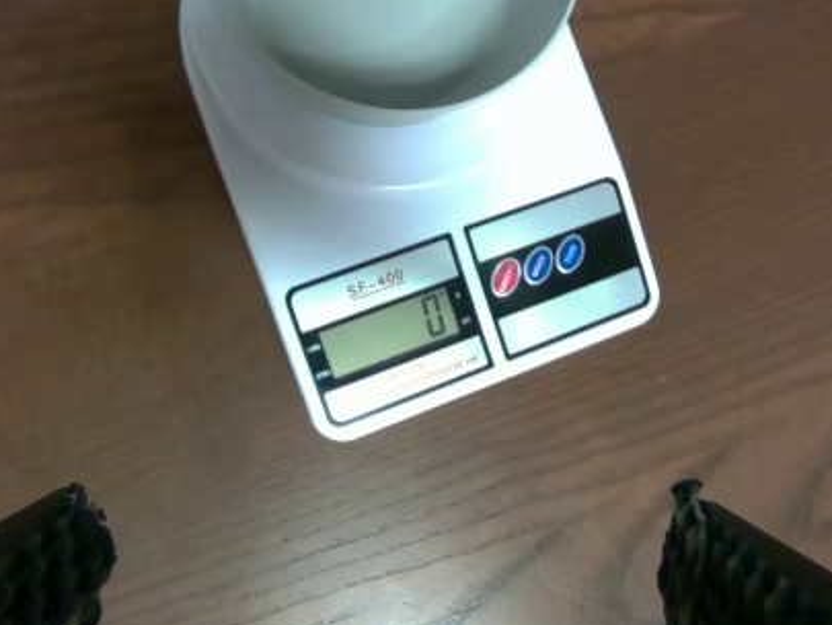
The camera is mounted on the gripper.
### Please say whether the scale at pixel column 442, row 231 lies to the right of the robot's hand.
yes

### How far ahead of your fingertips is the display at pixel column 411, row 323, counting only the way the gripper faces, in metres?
Around 0.156 metres to go.

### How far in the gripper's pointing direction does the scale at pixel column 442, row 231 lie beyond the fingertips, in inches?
6.8 inches in the pointing direction.

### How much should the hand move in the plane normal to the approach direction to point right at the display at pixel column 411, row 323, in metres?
It's 0.008 metres right and 0.049 metres down.

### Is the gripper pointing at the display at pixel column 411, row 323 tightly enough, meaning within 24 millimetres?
no

